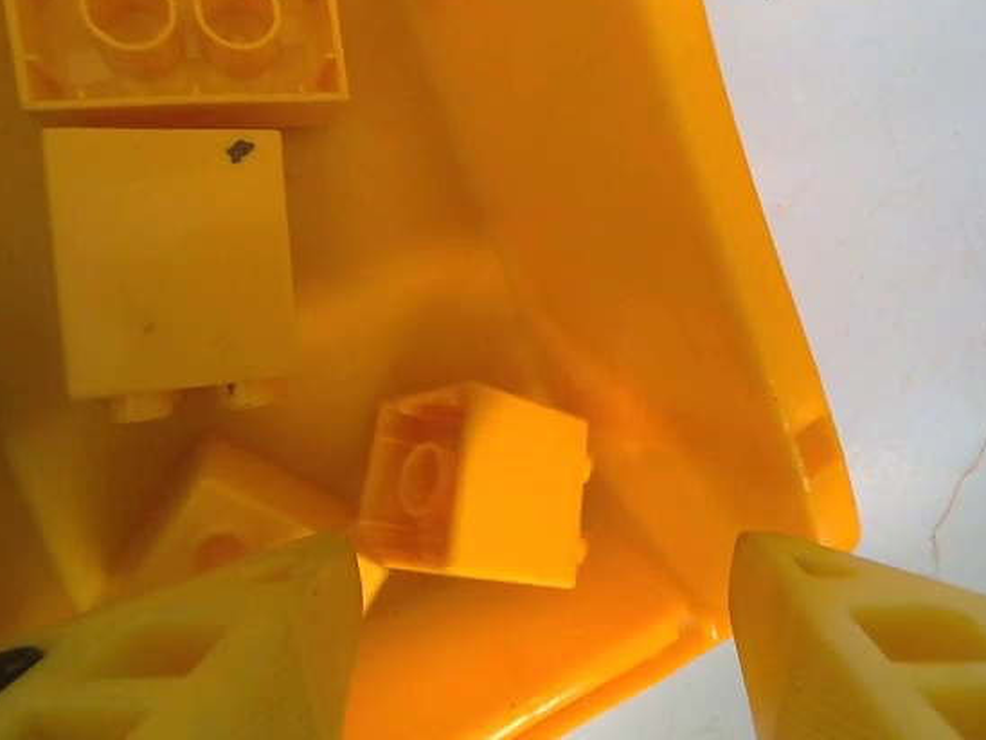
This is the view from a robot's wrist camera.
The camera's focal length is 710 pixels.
Would the horizontal pixel coordinate of the centre be smaller than that of the hollow-side-up yellow brick at pixel (x=182, y=11)? no
If someone said the camera shows the hollow-side-up yellow brick at pixel (x=182, y=11) on the gripper's left, would you disagree or agree? agree
